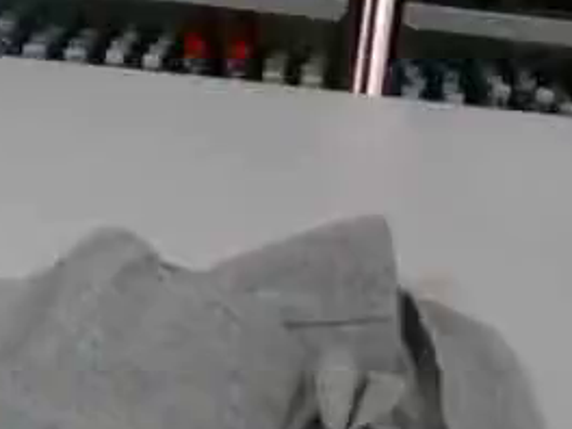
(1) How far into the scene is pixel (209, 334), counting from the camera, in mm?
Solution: 260 millimetres or so.
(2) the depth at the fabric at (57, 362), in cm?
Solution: 24.2 centimetres from the camera.
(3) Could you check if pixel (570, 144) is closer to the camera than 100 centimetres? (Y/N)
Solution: Y.
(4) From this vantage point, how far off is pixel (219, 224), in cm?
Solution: Pixel (219, 224) sits about 35.3 centimetres away.
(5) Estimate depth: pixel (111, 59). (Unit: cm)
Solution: Pixel (111, 59) sits about 130.2 centimetres away.
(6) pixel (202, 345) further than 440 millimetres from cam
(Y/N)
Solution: N.
